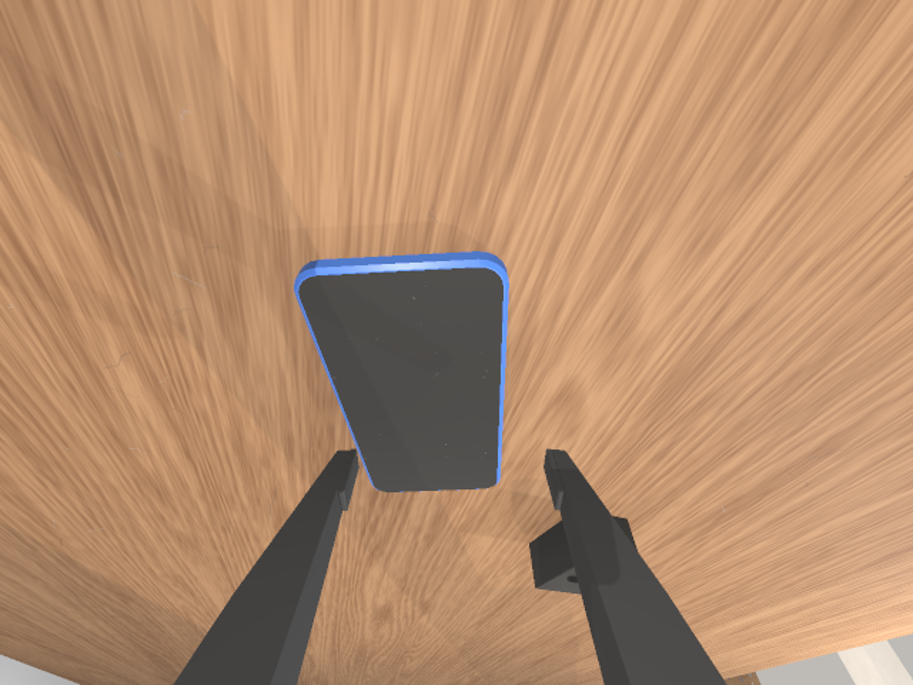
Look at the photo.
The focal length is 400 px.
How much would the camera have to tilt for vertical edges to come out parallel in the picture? 47°
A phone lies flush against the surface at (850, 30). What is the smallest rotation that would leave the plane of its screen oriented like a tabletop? 0°
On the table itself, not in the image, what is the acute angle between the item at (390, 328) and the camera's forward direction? 2°
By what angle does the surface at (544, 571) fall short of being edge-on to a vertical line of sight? 0°
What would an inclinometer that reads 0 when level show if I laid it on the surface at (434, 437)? 0°
